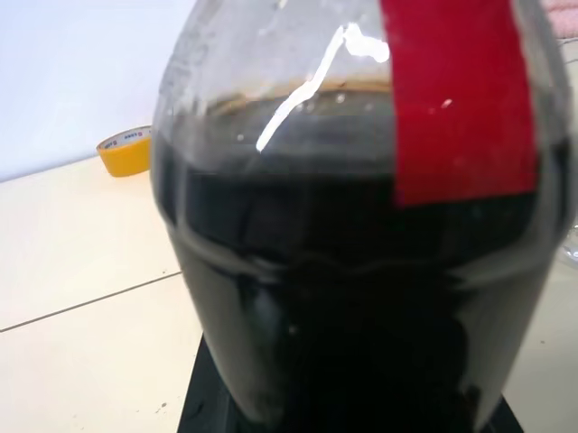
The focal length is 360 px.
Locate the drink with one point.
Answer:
[361,298]

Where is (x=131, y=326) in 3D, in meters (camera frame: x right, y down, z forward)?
(-0.093, 0.063, 0.207)

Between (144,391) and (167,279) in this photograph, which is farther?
(167,279)

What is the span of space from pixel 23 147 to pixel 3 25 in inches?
6.07

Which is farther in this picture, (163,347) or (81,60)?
(81,60)

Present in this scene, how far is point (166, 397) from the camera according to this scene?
0.164 metres

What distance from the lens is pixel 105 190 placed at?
1.312ft

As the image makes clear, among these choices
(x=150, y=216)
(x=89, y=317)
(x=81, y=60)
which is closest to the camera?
(x=89, y=317)

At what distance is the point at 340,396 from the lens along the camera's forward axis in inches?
2.87

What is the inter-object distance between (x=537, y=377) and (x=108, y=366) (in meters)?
0.201

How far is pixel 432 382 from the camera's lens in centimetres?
8.1

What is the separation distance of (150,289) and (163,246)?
1.86 inches

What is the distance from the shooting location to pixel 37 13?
443 mm

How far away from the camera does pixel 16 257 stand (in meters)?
0.306

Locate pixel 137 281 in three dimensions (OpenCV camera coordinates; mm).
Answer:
(-103, 43, 241)

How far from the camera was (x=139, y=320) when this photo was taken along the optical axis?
0.210 meters

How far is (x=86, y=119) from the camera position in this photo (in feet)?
1.672

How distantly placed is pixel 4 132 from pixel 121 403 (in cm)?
49.4
